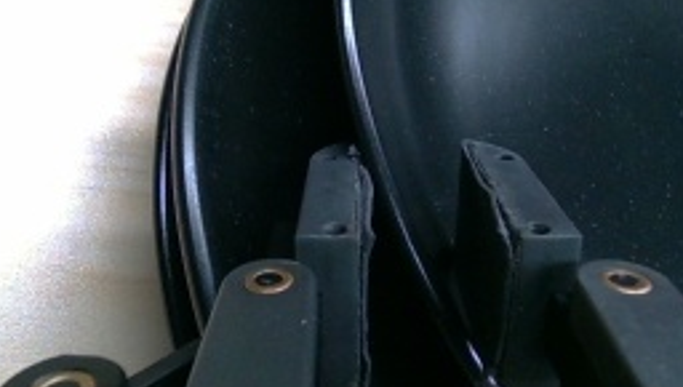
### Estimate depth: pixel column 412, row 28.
13.4 cm from the camera.

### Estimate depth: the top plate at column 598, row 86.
18.2 cm from the camera.

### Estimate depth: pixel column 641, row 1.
19.8 cm from the camera.

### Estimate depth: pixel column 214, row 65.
9.1 cm from the camera.

